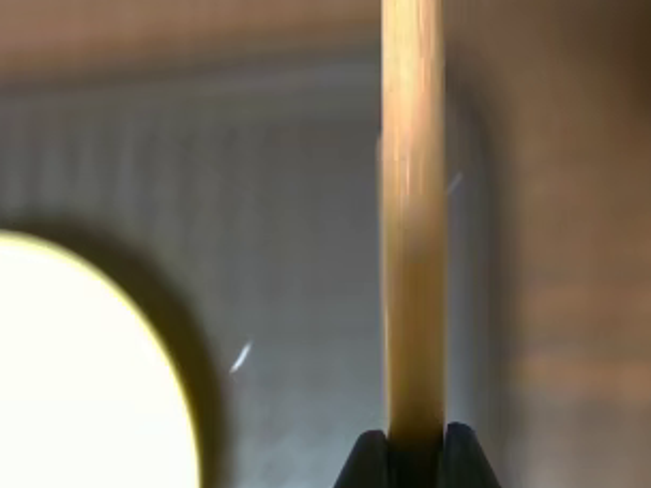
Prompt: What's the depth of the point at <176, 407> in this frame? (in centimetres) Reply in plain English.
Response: The point at <176, 407> appears at a camera distance of 26.9 centimetres.

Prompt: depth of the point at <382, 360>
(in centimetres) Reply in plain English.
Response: The point at <382, 360> is at a depth of 26.1 centimetres.

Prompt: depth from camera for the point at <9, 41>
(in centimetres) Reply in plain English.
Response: Looking through the camera, the point at <9, 41> is about 31.9 centimetres away.

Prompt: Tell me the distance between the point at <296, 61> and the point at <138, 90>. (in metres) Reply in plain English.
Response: The distance separating the point at <296, 61> and the point at <138, 90> is roughly 0.068 metres.

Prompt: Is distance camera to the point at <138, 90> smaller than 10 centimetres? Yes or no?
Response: No

